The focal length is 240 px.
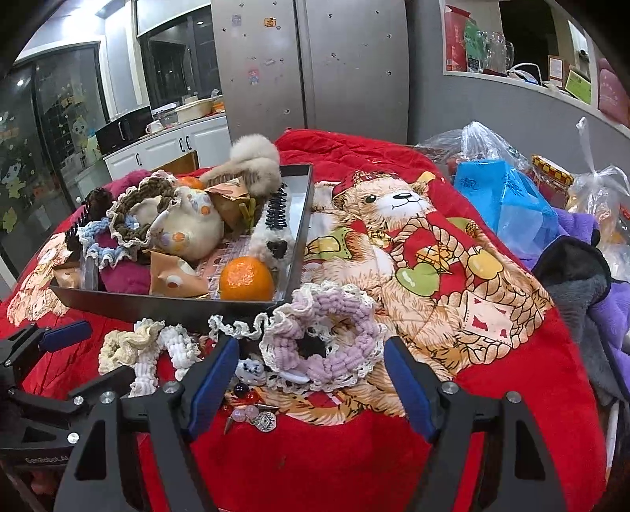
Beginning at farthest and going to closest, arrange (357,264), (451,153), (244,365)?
1. (451,153)
2. (357,264)
3. (244,365)

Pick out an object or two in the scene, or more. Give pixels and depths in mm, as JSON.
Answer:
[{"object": "loose beads", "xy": [244, 394], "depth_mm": 124}, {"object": "lilac crochet scrunchie", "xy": [327, 347], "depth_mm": 136}, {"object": "red blanket", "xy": [354, 465], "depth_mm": 92}]

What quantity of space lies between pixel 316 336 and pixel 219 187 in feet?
0.52

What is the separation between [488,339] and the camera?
5.10 inches

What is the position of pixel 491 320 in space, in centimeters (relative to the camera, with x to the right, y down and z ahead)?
(13.3, 3.6, 13.9)

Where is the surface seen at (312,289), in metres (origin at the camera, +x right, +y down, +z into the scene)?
(0.001, 0.009, 0.125)

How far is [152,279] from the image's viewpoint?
0.495ft

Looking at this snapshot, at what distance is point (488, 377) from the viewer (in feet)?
0.37

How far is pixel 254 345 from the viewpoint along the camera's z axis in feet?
0.40

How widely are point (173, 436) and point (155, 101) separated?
2517 millimetres

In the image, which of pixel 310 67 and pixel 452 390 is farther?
pixel 310 67

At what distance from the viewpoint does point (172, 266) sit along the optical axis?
158mm

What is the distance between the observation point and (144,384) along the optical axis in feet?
0.36

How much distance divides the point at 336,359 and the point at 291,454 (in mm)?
58

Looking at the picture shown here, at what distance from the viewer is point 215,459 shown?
9.6 cm

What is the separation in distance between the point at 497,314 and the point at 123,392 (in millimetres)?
260

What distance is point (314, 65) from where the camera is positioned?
785mm

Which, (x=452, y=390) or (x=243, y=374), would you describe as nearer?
(x=452, y=390)
